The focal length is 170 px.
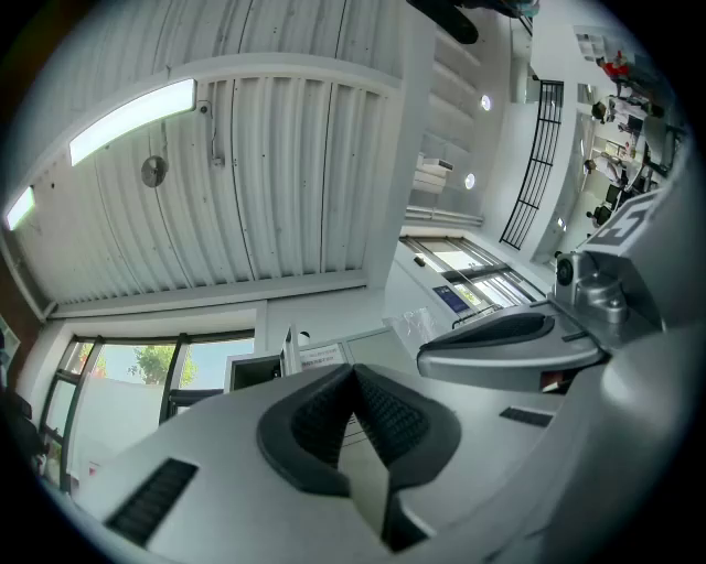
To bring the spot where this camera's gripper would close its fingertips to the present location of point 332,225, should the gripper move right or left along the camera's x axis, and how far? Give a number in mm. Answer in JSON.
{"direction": "left", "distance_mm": 184}

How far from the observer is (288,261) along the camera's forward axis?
1615 millimetres

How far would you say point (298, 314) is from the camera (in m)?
1.48

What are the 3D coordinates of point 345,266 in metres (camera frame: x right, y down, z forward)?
(-0.059, -0.144, 1.886)

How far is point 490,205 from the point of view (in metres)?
4.56

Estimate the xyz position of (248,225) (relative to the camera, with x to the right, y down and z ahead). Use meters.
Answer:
(-0.876, -0.459, 1.265)

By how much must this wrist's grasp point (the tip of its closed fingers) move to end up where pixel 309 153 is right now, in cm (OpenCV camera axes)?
(-33.3, -103.7, 99.8)

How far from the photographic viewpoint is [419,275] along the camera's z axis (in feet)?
7.25

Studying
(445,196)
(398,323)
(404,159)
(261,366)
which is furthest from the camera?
(445,196)

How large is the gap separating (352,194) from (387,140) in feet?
1.81

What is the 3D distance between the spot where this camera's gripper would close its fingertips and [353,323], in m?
1.40

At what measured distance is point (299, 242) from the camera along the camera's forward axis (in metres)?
1.53

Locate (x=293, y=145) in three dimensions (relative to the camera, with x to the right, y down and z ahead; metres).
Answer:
(-0.431, -1.009, 1.030)

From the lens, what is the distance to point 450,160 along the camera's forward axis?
395.2 cm

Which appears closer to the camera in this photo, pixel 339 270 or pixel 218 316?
pixel 218 316

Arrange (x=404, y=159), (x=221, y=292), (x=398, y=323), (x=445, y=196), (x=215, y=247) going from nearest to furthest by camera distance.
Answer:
(x=398, y=323), (x=404, y=159), (x=215, y=247), (x=221, y=292), (x=445, y=196)

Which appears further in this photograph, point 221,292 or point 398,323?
point 221,292

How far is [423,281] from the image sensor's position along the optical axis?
2106mm

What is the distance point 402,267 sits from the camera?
2364 millimetres

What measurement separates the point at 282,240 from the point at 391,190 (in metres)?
1.05

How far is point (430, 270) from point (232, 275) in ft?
8.43

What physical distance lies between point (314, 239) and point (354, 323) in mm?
878

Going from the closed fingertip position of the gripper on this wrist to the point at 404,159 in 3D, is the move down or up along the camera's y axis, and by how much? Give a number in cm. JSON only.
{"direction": "up", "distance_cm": 100.0}

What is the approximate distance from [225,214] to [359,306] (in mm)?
1470

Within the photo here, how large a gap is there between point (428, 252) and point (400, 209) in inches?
103.23

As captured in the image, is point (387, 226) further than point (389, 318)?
Yes

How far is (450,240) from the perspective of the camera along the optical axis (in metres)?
4.84
